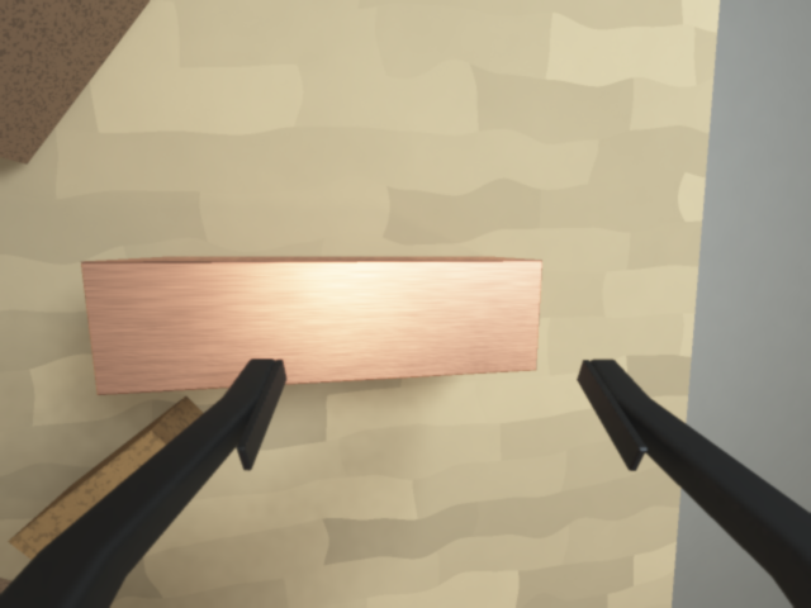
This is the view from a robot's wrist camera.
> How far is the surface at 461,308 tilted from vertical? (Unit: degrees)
90
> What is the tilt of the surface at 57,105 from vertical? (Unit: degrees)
0
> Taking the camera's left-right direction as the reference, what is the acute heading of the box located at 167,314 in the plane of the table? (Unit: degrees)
0
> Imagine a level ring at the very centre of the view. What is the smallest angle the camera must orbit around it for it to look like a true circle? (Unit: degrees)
13
